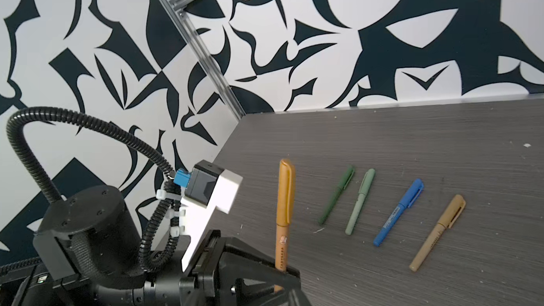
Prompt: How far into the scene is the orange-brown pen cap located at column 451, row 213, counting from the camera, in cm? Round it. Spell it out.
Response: Forty centimetres.

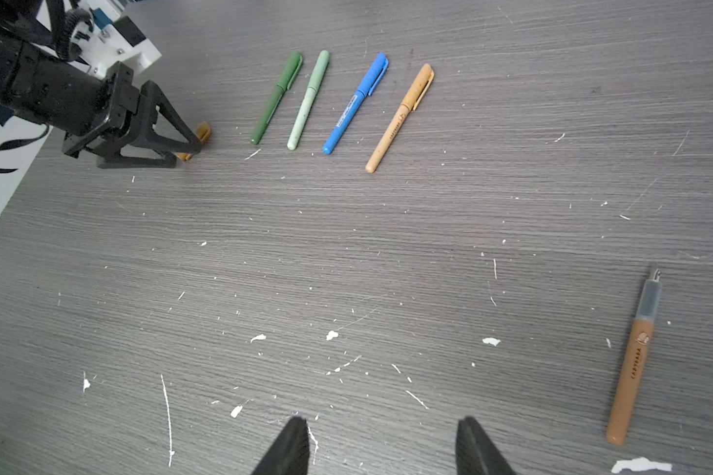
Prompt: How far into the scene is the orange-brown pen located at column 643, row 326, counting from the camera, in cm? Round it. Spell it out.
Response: Twenty-three centimetres.

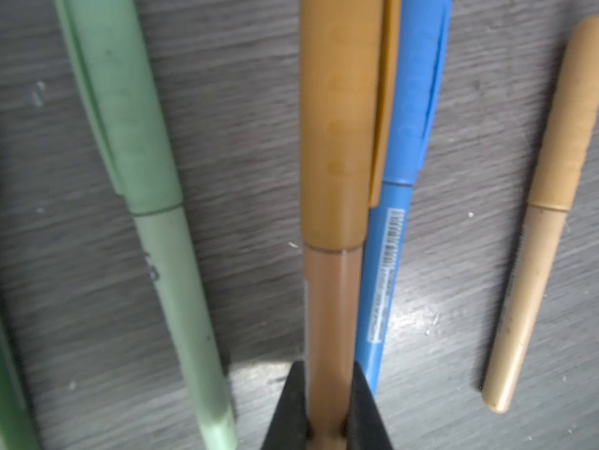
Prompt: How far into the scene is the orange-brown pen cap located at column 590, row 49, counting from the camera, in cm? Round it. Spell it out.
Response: Nine centimetres.

